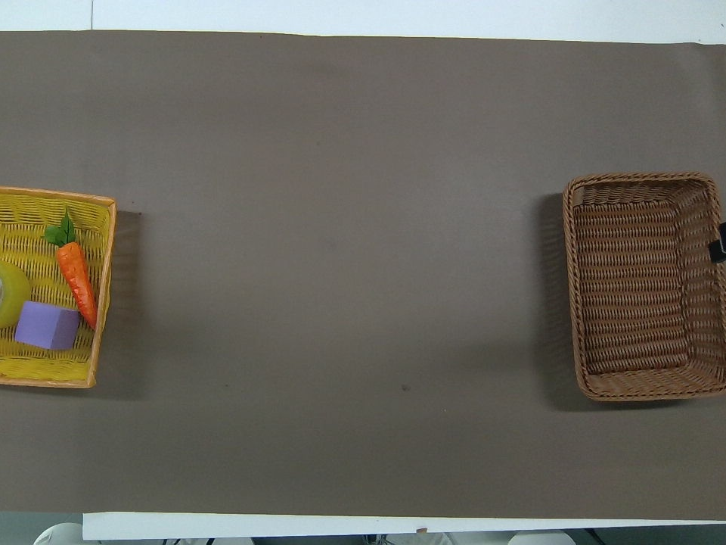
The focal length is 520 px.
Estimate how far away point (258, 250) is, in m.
0.856
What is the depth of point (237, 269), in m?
0.852
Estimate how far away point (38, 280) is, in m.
0.841
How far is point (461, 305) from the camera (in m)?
0.850
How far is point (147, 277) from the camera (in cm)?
84.9
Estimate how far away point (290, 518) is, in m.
0.817
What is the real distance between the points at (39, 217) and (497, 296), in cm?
75.9
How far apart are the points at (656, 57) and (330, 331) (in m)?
0.727
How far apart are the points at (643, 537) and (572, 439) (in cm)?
107.8
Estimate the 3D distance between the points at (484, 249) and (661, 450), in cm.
42.6
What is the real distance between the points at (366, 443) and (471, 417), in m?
0.176
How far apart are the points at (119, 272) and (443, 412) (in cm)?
57.3
